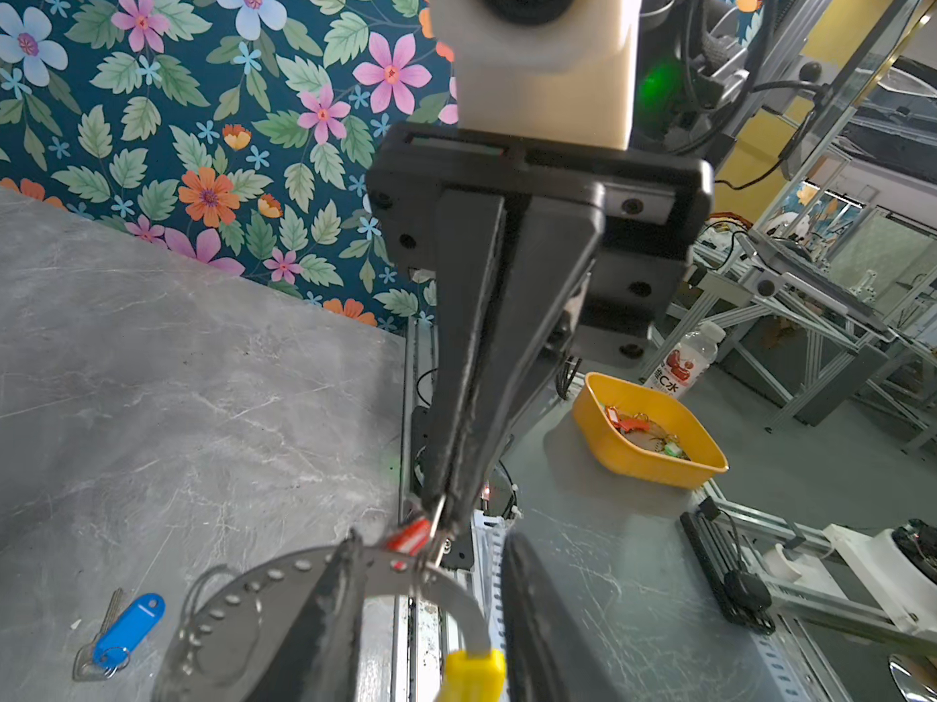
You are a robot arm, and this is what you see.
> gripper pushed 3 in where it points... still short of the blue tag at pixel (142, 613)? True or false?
true
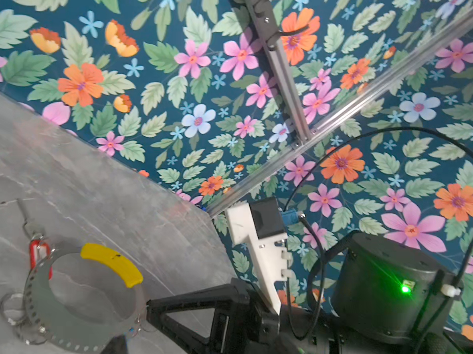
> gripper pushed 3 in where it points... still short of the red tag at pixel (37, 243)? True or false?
true
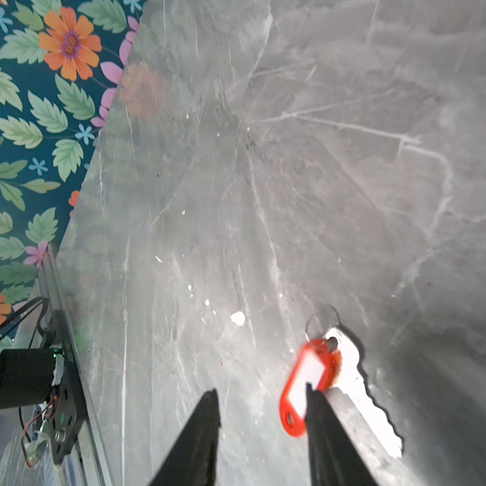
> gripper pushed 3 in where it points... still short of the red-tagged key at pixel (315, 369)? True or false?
false
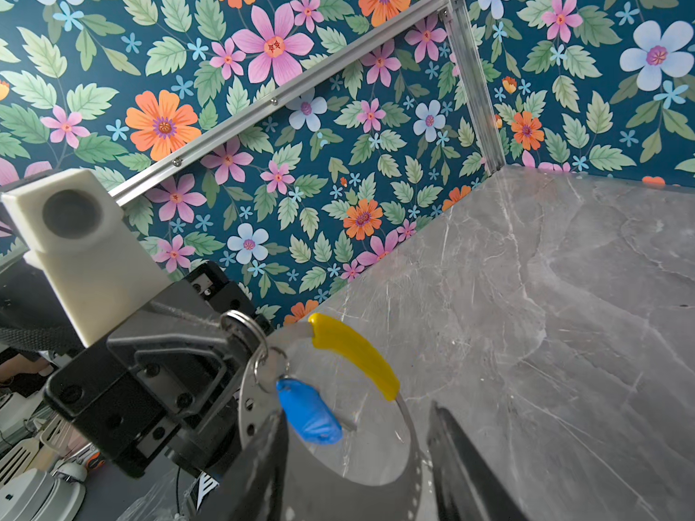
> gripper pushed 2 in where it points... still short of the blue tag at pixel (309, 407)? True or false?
false
